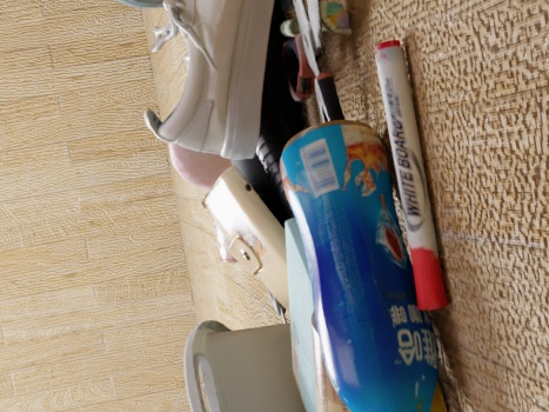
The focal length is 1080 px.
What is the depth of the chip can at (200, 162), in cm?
110.2
